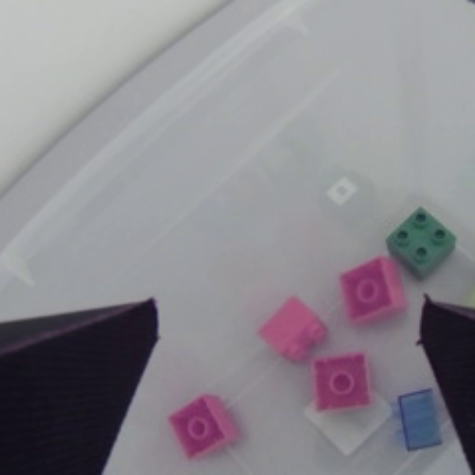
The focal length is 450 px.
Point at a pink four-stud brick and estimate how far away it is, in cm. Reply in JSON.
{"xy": [295, 330], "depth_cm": 25.0}
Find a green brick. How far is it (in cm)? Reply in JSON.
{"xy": [418, 241], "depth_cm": 26.4}
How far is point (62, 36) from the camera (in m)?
0.38
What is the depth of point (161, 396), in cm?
27.9
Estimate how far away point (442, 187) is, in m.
0.30
